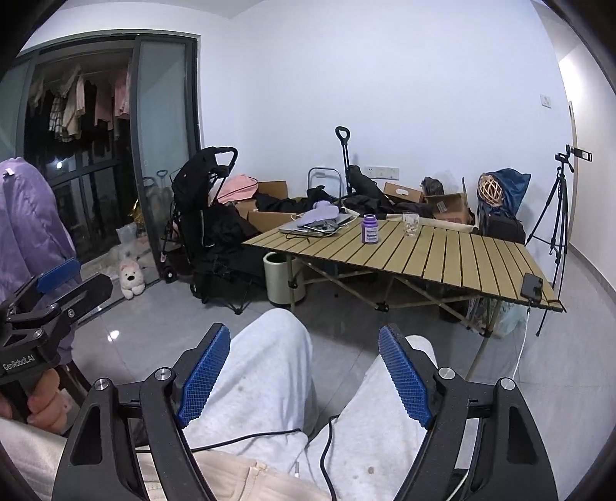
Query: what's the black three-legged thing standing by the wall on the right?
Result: it's a tripod.
Query: Estimate the true distance between the purple bottle at <370, 228> and the slatted wooden folding table at <454, 258>.
Result: Around 0.32 m
Query: Figure out whether pixel <257, 223> or the purple bottle at <370, 228> is nearer the camera.
Result: The purple bottle at <370, 228>
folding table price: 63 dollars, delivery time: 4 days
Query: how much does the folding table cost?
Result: 63 dollars
Query: What's the range from the camera to pixel <112, 192>?
Result: Around 2.51 m
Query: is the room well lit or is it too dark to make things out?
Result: the room is lit well enough to see most things clearly, though it's dark beyond the glass door.
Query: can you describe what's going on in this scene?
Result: someone in light-coloured pants is sitting in a room with a pale tiled floor, with black and blue grippers in front of them. ahead is a slatted folding table with a few things on it, and boxes, bags and other clutter are piled along the white wall. on the left, clothes are hanging beyond a sliding glass door.
Query: Depth comparison between pixel <399, 239> and the slatted wooden folding table at <454, 258>: which is farther?
Result: Pixel <399, 239>
